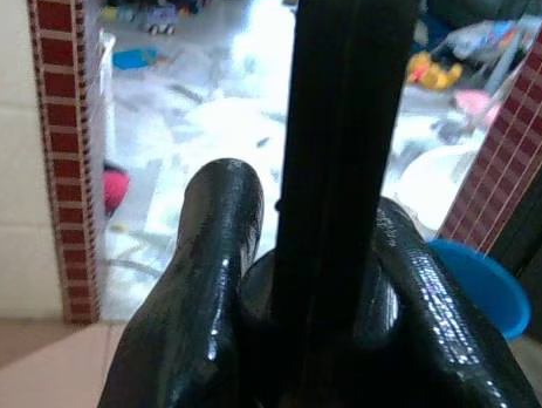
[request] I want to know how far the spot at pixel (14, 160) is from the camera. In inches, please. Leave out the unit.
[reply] 28.5
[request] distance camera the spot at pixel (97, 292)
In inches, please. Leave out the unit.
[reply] 36.2
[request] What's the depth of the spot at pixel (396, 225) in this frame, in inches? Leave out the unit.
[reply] 3.1
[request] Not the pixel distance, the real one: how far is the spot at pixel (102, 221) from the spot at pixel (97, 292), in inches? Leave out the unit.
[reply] 5.6
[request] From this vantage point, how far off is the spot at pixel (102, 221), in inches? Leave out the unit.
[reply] 35.2
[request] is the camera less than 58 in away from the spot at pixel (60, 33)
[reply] yes
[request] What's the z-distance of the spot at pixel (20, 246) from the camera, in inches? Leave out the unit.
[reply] 32.5
